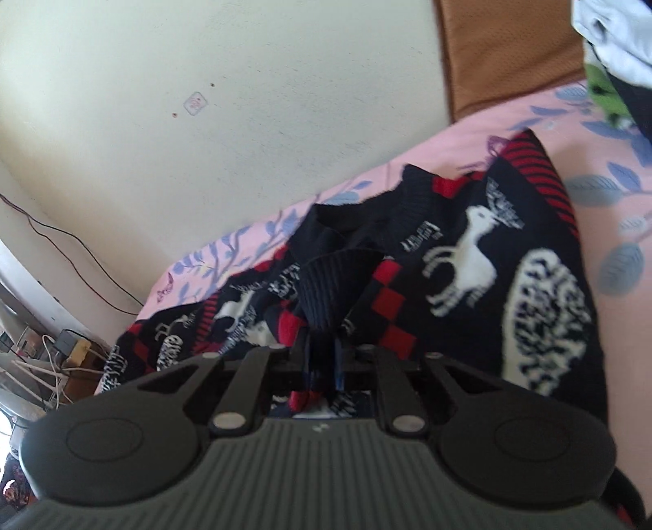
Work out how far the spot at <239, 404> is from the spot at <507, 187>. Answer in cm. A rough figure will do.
Roughly 18 cm.

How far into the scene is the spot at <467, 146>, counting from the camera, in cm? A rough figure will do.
Roughly 28 cm.

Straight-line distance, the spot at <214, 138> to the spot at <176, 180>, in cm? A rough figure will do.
Roughly 10 cm.

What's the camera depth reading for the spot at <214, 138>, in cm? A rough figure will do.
Roughly 34 cm.

